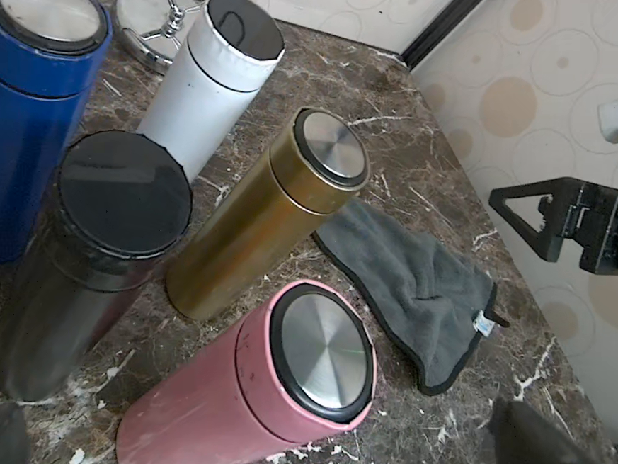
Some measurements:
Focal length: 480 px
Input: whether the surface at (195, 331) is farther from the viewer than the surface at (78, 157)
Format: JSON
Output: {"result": true}
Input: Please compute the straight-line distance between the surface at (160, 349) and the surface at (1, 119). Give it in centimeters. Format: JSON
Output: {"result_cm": 23}
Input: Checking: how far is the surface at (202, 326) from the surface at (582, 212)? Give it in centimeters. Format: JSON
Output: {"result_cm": 33}
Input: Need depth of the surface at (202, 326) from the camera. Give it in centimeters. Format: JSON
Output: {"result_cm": 44}
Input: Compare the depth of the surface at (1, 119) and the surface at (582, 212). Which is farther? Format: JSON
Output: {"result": "surface at (582, 212)"}
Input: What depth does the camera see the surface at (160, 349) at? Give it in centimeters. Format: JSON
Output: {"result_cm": 41}
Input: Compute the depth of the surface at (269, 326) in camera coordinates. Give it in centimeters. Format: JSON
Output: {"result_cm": 22}
